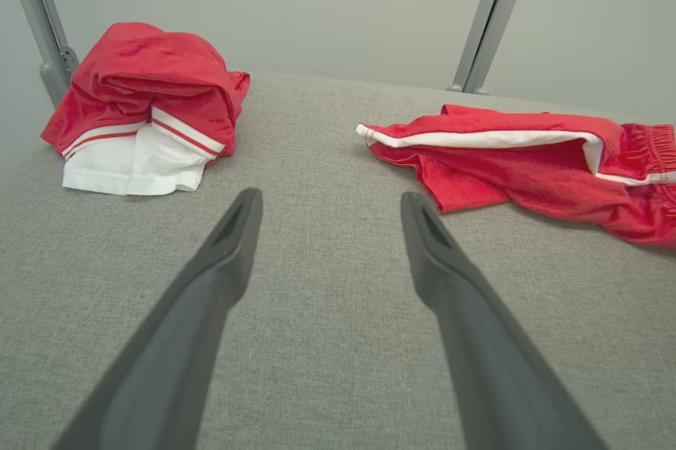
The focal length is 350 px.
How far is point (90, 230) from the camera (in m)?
0.264
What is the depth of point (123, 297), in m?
0.228
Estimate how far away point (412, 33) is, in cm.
79.6
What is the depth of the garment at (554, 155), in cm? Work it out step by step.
Actual size: about 8.3 cm
Endpoints: (546, 215), (561, 115)
Size in the image = sqrt((561 - 546)^2 + (215 - 115)^2) = 101 px
Depth = focal length * actual size / size in the image = 350 * 8.3 / 101 = 28.8 cm
